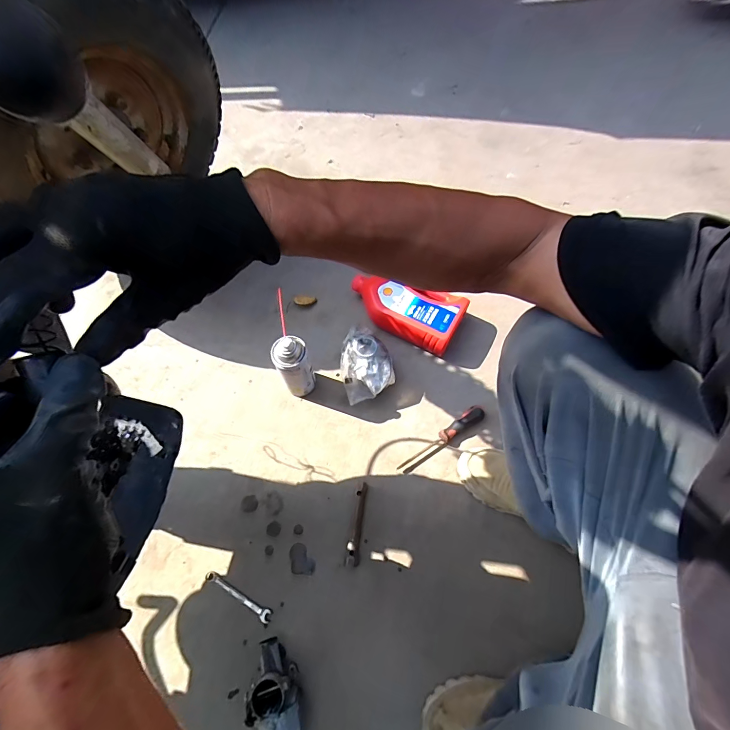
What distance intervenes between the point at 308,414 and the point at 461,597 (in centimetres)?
43.2

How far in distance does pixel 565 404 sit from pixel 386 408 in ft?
1.554

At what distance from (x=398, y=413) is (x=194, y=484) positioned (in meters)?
0.422

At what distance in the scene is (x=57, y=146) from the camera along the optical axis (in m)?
0.667

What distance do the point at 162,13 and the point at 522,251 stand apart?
0.804 meters

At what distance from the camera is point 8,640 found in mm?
154

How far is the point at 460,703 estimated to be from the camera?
52.9 centimetres

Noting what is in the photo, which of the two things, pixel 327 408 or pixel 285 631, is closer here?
pixel 285 631

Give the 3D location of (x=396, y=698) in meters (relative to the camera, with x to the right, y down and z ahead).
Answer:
(0.049, 0.516, 0.557)

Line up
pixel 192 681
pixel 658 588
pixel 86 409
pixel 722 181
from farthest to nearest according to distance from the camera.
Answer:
pixel 722 181
pixel 192 681
pixel 658 588
pixel 86 409

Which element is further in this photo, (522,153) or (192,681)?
(522,153)

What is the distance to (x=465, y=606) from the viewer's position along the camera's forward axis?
615mm

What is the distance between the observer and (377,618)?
0.600 meters

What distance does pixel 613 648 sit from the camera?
0.961ft

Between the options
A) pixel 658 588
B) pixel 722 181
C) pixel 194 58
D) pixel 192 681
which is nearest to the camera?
pixel 658 588

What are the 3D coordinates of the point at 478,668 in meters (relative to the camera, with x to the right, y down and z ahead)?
(0.180, 0.483, 0.572)

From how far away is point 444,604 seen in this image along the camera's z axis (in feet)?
2.017

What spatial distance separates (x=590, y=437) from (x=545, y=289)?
0.136m

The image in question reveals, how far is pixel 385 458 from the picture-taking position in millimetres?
711

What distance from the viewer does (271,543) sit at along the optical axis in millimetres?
649

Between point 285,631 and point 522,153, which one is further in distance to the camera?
point 522,153

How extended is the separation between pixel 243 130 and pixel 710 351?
1.477 metres

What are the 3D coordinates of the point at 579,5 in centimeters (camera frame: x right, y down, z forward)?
(95.3, -159.8, 159.5)
